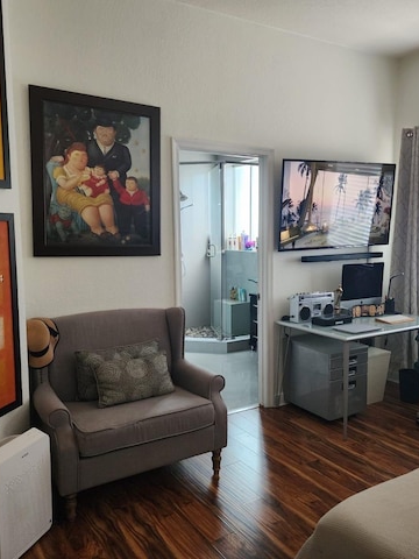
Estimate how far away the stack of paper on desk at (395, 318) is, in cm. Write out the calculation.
Opposite edges: (377, 321), (413, 317)
Physical span ~ 29.3 cm
Apparent span = sqrt((413 - 377)**2 + (321 - 317)**2) = 36 px
Focal length ~ 470 px
Depth = focal length * physical span / apparent span = 470 * 29.3 / 36 = 382.5 cm
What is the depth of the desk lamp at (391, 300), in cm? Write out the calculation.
Opposite edges: (397, 273), (388, 314)
Physical span ~ 37.1 cm
Apparent span = sqrt((397 - 388)**2 + (314 - 273)**2) = 42 px
Depth = focal length * physical span / apparent span = 470 * 37.1 / 42 = 415.2 cm
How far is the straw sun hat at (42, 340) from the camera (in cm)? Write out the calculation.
Opposite edges: (42, 317), (43, 368)
Physical span ~ 29.0 cm
Apparent span = sqrt((43 - 42)**2 + (368 - 317)**2) = 51 px
Depth = focal length * physical span / apparent span = 470 * 29.0 / 51 = 267.3 cm
